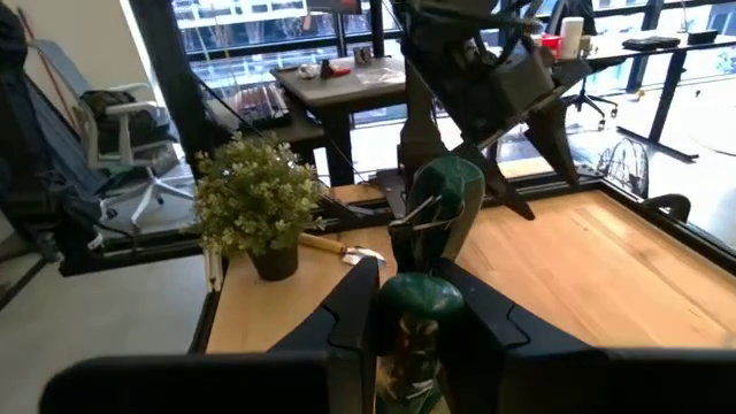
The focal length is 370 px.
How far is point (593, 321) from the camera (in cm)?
46.9
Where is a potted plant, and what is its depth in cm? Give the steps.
Position in the image: (257, 194)
Edge pixels: (194, 202), (311, 212)
Size in pixels = √((311 - 194)² + (212 - 202)²) = 117 px
Physical size ≈ 15.2 cm
Depth = focal length · physical size / size in pixels = 370 · 15.2 / 117 = 48.1 cm
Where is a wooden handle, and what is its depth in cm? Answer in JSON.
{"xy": [317, 242], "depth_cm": 64.9}
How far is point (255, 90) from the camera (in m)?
1.349
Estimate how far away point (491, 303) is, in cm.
7.5
